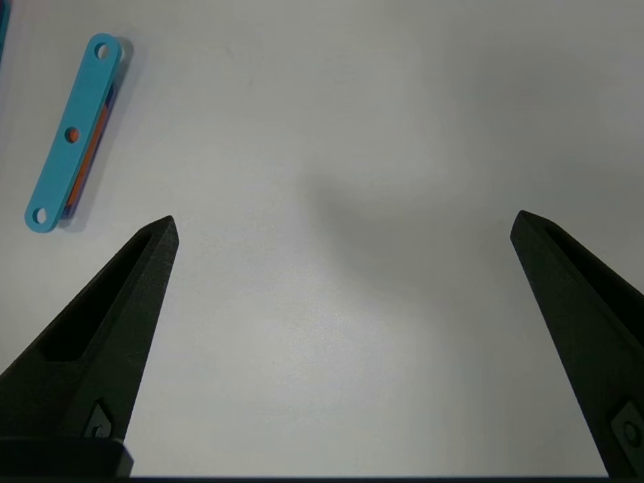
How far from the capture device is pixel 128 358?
8.8 centimetres

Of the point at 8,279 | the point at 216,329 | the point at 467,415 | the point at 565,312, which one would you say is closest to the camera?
the point at 565,312

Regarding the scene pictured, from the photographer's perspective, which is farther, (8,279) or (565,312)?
(8,279)

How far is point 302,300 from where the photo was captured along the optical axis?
23.4 centimetres

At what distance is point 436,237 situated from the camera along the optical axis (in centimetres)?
22.4

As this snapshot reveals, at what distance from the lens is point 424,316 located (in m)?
0.224

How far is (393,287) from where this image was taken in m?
0.227

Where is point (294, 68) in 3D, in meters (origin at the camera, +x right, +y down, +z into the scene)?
(-0.015, -0.093, 0.236)

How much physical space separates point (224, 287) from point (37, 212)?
0.118 m

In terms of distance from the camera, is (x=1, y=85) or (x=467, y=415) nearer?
(x=467, y=415)

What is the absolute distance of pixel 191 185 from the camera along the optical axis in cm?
24.5

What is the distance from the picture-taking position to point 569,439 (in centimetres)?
21.3

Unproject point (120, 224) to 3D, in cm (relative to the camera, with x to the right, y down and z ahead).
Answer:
(-11.8, -1.0, 25.2)

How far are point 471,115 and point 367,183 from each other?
62 millimetres

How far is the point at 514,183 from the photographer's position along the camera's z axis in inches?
8.63

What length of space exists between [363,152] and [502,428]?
0.514 feet

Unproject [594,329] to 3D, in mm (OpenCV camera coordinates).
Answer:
(54, 18, 87)

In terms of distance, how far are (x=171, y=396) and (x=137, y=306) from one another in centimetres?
17.5

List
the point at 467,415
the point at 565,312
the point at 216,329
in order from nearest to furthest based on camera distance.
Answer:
the point at 565,312
the point at 467,415
the point at 216,329

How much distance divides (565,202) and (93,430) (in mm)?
219

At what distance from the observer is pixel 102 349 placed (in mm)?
77

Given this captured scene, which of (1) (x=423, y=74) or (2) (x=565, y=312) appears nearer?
(2) (x=565, y=312)

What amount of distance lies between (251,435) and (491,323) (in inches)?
5.55
